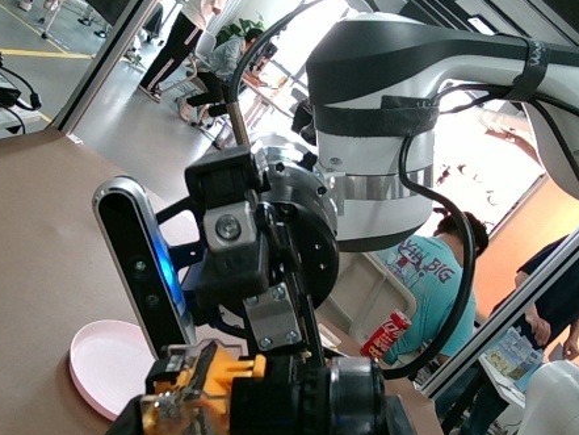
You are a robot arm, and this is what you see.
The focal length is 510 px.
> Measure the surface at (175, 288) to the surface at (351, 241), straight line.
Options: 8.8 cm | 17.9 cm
17.9 cm
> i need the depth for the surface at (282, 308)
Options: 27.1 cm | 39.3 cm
27.1 cm
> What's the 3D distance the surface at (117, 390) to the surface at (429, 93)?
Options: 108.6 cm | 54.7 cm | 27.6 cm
54.7 cm
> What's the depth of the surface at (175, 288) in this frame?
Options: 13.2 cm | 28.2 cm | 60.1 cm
28.2 cm
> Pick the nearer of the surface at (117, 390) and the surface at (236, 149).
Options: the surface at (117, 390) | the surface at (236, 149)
the surface at (236, 149)
